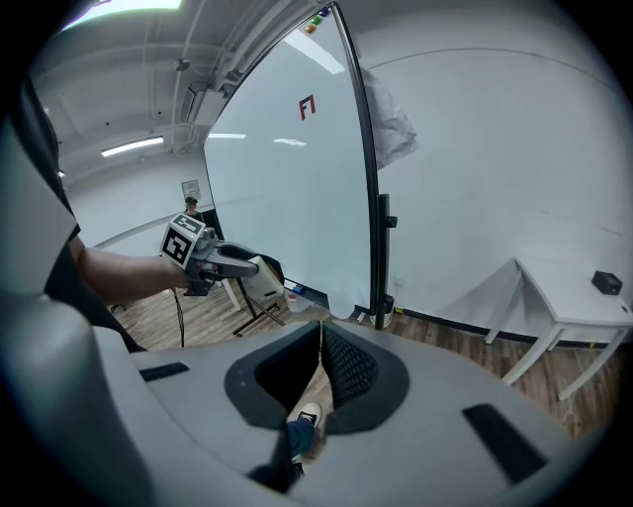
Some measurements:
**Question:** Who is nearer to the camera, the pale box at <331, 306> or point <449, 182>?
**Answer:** The pale box at <331, 306>

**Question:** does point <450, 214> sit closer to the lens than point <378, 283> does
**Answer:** No

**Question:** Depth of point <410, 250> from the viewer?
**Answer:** 43 inches

